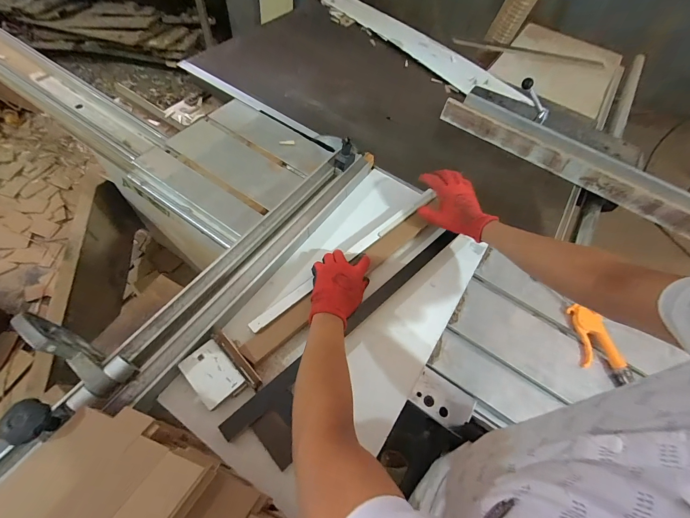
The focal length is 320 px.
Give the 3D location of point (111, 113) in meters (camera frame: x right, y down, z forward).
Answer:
(-0.709, -0.440, 0.968)

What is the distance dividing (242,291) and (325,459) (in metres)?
0.392

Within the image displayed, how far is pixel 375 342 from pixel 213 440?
1.023 feet

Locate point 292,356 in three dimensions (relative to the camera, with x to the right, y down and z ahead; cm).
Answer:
(-9.4, 17.5, 57.5)

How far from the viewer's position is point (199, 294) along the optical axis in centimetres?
57.0

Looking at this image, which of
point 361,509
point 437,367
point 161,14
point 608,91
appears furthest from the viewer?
point 161,14

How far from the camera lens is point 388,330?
610 mm

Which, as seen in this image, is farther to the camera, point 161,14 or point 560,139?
point 161,14

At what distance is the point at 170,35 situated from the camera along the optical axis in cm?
202.2

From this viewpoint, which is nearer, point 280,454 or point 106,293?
point 280,454

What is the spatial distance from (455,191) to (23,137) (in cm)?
245.2

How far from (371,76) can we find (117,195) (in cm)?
112.9

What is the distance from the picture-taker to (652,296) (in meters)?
0.385

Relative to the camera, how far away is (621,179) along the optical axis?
31.80 inches

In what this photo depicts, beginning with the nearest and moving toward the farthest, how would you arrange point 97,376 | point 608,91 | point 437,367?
point 97,376
point 437,367
point 608,91

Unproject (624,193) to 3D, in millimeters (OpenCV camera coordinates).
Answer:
(720, -170, 821)

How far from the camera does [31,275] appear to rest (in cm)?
147.0

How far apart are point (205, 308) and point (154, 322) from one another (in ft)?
0.261

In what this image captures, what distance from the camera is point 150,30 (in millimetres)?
1966

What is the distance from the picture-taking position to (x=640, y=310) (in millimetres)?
400

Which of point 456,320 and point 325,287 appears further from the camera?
point 456,320

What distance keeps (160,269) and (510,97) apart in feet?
5.177

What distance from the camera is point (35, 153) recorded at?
5.894 ft
